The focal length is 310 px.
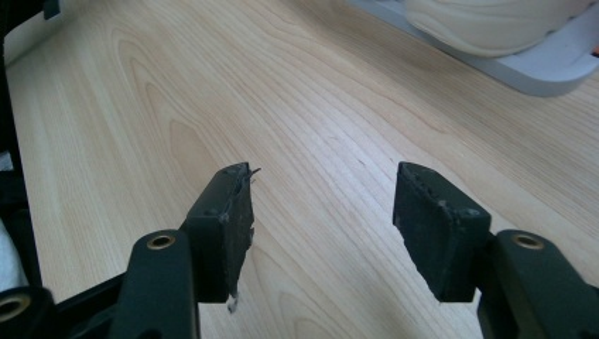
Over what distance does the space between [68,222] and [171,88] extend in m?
0.128

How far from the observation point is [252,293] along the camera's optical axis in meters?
0.164

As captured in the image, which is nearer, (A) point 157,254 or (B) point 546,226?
(A) point 157,254

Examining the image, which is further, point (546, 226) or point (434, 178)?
point (546, 226)

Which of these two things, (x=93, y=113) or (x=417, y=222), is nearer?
(x=417, y=222)

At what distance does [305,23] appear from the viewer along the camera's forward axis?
0.255 m

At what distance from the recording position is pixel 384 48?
0.726 ft

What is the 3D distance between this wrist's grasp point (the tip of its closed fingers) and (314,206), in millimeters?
67

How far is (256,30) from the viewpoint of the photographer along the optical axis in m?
0.267

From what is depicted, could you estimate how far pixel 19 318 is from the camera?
53 millimetres

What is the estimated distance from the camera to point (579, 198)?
0.147 metres

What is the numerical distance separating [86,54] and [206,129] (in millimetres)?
200

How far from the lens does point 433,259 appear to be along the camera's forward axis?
0.261ft

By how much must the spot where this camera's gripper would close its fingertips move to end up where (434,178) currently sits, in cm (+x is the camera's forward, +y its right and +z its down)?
(-2.3, 3.1, -0.6)

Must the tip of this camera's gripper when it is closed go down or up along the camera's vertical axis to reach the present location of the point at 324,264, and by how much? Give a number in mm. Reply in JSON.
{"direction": "down", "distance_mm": 42}

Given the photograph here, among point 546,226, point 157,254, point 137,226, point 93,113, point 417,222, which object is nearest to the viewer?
point 157,254

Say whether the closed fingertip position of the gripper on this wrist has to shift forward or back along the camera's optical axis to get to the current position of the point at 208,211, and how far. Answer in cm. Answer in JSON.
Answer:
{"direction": "back", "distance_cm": 4.0}

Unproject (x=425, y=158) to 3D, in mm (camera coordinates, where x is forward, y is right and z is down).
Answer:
(175, 73, -6)

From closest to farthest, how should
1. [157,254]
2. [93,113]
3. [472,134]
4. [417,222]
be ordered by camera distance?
1. [157,254]
2. [417,222]
3. [472,134]
4. [93,113]

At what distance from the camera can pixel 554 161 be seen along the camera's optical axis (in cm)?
15.7

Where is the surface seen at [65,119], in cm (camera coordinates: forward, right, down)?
(27.6, -21.1, -4.6)

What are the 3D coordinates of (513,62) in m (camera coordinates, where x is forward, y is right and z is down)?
(0.176, 0.125, -0.062)

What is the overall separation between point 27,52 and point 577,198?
0.512 metres

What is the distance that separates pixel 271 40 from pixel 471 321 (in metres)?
0.235

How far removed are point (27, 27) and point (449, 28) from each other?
483mm

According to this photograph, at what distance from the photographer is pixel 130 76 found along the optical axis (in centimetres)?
28.1
